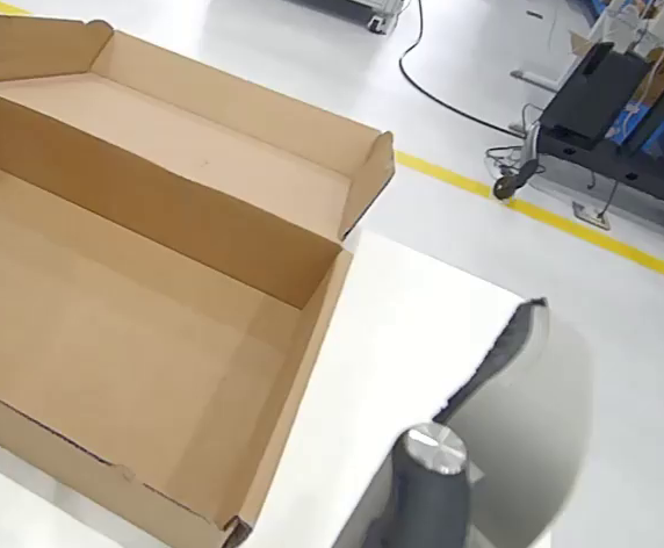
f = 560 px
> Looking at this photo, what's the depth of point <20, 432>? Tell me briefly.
0.8 ft or so.
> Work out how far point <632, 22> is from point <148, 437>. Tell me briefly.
About 7.8 ft, straight-line.
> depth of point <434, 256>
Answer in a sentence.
The camera is 5.3 ft from point <434, 256>.
